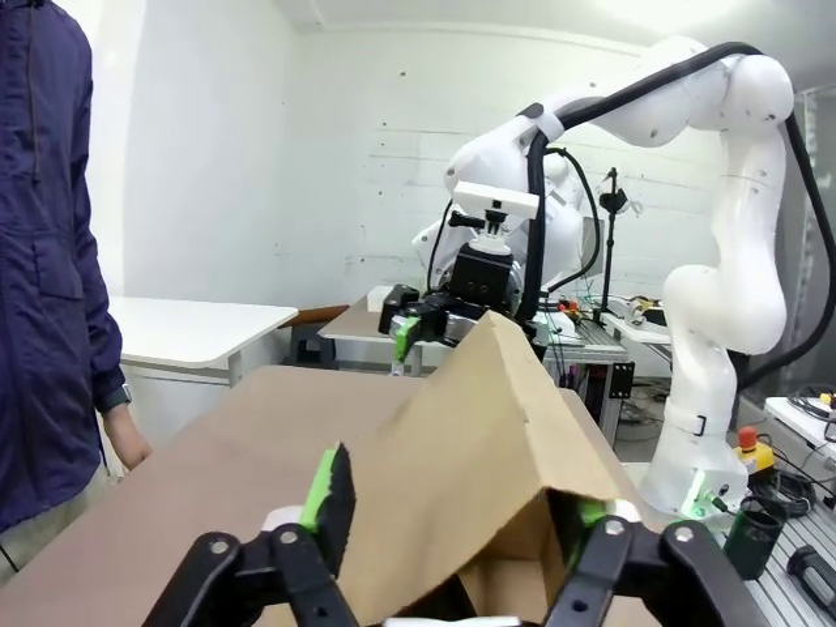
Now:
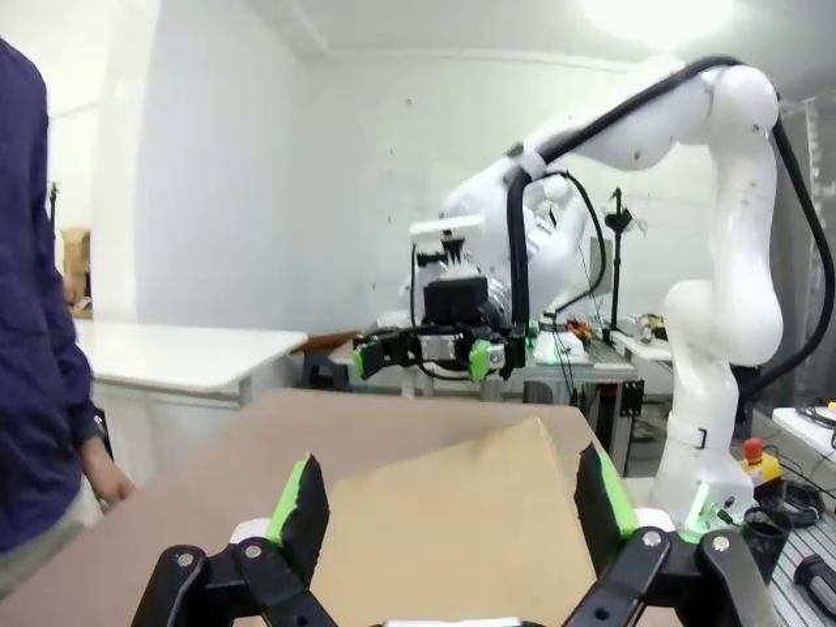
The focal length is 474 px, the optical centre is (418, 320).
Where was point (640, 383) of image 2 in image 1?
[631, 365]
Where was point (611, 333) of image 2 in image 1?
[602, 314]
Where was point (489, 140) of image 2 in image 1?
[483, 116]
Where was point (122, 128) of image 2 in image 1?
[112, 98]
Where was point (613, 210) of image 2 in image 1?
[608, 191]
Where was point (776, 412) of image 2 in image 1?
[769, 400]
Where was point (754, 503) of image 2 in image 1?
[748, 492]
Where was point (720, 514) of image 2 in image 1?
[715, 501]
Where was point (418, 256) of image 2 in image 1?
moved
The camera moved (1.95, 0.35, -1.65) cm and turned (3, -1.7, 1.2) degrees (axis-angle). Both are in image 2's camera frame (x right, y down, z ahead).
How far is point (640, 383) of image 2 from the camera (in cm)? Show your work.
Match in image 1: (631, 365)
Lens distortion: too large to triangulate
Depth by eye ≈ 169.1 cm
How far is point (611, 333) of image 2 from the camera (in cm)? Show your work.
Match in image 1: (602, 314)
Lens distortion: too large to triangulate
Depth by eye ≈ 212.2 cm
